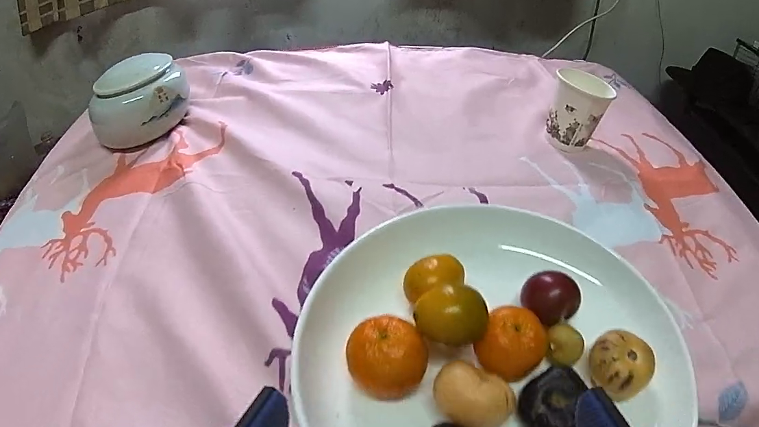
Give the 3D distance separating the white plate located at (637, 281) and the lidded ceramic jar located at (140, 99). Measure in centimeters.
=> Roughly 52.6cm in a straight line.
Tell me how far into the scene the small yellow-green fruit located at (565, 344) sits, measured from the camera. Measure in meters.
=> Roughly 0.254m.
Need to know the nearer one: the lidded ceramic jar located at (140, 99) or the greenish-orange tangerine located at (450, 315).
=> Pretty sure it's the greenish-orange tangerine.
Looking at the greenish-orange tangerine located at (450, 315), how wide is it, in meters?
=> About 0.040m across.
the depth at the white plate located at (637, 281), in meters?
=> It's 0.292m away.
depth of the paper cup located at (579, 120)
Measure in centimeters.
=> Roughly 42.5cm from the viewpoint.
